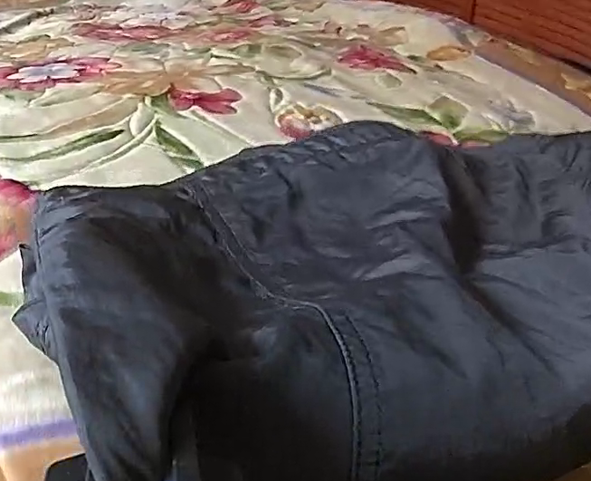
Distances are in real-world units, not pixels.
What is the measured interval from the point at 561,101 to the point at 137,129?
2.187ft

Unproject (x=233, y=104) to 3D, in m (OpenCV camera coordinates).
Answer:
(-0.067, -0.159, 0.640)

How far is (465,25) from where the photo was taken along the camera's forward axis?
105.2cm

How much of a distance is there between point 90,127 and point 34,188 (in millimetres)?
148

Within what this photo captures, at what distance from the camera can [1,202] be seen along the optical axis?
0.38m

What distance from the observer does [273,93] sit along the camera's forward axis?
68.9 centimetres

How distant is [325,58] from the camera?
884 mm

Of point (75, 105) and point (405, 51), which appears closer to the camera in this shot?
point (75, 105)

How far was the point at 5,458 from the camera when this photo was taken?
0.592ft

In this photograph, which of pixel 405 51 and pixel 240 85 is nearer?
pixel 240 85

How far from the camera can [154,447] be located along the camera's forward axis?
9.2 centimetres

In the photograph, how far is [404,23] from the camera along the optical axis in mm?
1077

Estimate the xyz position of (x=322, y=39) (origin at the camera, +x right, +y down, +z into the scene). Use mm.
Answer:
(66, -377, 1015)

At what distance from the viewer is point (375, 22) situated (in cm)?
112.4

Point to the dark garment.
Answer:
(414,296)

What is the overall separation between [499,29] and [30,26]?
3.651 feet

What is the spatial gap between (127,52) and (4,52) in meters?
0.22
